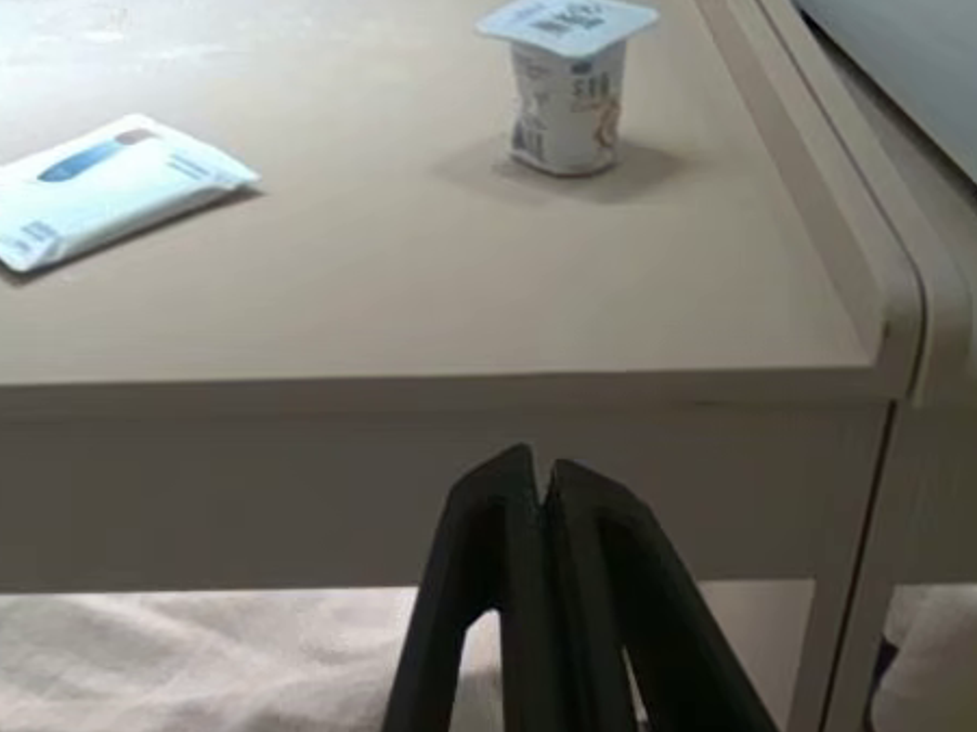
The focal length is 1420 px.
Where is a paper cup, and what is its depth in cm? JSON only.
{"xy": [566, 87], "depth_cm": 59.4}
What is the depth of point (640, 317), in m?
0.521
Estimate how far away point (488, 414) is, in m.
0.503
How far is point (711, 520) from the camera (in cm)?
54.0
